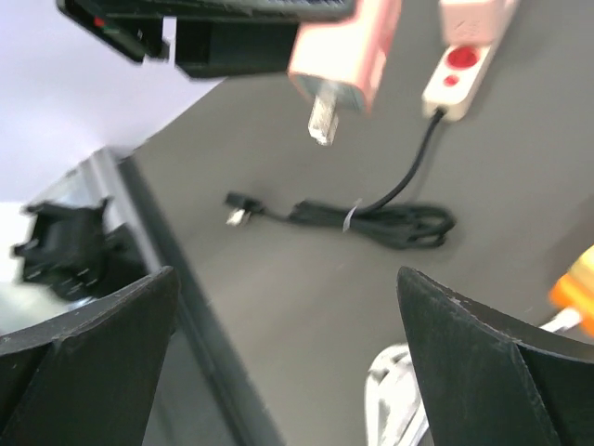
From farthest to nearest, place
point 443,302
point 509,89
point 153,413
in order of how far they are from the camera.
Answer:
point 509,89, point 153,413, point 443,302

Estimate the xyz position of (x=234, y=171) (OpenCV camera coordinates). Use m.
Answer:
(-0.086, -0.076, 0.504)

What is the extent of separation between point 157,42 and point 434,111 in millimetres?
350

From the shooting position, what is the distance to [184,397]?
14.74 inches

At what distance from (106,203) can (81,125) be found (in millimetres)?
243

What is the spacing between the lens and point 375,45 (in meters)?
0.111

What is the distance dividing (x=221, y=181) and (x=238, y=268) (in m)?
0.139

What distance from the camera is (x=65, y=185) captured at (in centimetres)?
63.5

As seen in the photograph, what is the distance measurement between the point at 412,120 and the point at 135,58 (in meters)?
0.358

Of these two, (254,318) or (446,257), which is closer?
(446,257)

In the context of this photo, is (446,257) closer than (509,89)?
Yes

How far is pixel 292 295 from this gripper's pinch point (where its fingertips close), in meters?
0.245

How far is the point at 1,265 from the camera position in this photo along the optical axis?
32.8 cm

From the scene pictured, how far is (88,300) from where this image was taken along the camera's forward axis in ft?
1.292

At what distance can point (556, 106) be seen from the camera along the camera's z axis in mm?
380

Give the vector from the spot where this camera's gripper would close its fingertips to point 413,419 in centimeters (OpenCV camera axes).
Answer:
(9.4, 13.0, 13.0)

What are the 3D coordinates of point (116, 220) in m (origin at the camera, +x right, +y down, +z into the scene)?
(-0.271, -0.008, 0.543)

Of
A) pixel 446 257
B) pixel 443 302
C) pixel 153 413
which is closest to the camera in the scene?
pixel 443 302

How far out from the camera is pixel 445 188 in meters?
0.383

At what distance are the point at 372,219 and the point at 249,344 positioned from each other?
18.3 centimetres

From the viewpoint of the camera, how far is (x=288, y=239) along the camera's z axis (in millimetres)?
423

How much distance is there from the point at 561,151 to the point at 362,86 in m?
0.345

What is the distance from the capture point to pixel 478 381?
0.085 meters

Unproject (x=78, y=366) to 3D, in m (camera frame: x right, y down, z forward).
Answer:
(-0.049, 0.031, 0.080)

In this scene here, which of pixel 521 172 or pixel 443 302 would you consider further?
pixel 521 172

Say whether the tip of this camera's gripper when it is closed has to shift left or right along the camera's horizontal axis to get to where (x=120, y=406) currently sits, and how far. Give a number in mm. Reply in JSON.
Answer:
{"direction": "left", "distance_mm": 45}

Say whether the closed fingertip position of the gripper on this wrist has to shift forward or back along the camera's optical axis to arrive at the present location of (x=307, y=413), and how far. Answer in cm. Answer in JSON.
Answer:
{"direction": "forward", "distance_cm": 18.1}
